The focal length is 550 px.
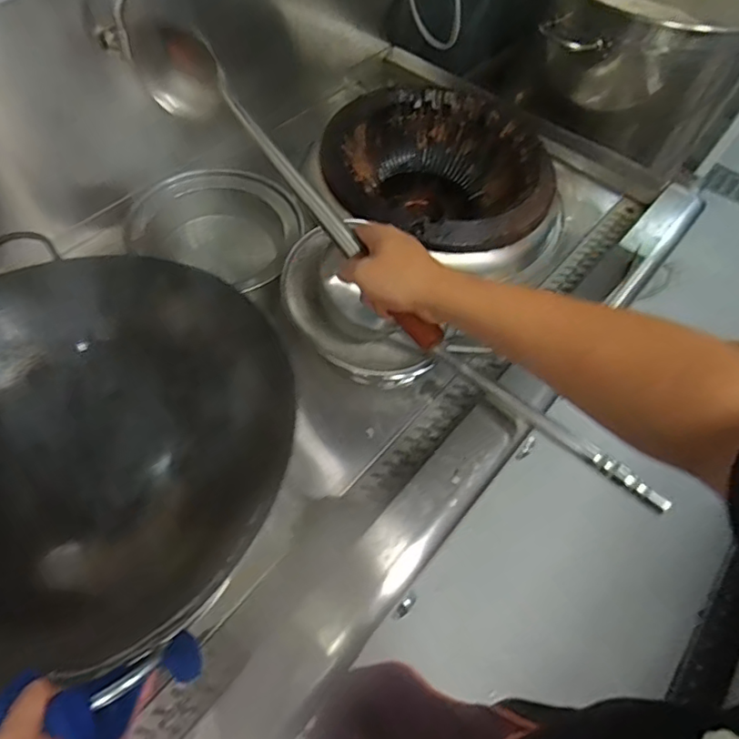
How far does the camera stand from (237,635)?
0.68m

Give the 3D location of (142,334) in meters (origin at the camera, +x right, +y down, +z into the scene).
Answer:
(-0.300, -0.046, 0.697)

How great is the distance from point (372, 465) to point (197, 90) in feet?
1.83

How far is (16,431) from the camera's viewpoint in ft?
2.17

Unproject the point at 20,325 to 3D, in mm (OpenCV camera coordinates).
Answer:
(-462, -58, 681)

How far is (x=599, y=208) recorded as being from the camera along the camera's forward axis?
1.27 m

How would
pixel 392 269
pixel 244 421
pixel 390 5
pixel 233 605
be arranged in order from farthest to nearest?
pixel 390 5, pixel 233 605, pixel 244 421, pixel 392 269

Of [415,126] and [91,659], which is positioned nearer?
[91,659]

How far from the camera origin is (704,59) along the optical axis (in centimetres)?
117.6

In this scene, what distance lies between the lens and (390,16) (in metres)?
1.36

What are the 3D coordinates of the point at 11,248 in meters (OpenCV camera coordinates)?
(-0.473, -0.160, 0.675)

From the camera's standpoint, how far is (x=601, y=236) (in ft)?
3.70

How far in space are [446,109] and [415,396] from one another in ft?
2.19

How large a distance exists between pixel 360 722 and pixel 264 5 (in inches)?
60.99

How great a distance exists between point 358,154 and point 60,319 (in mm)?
695

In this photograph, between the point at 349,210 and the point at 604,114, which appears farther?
the point at 604,114

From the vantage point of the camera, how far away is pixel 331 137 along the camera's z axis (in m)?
1.03

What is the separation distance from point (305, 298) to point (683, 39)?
0.94 m

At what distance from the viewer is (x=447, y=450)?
31.16 inches

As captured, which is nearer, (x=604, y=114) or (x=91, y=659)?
(x=91, y=659)

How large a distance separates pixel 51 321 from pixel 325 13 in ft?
3.75

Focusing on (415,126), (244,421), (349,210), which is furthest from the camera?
(415,126)

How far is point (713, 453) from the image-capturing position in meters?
0.38
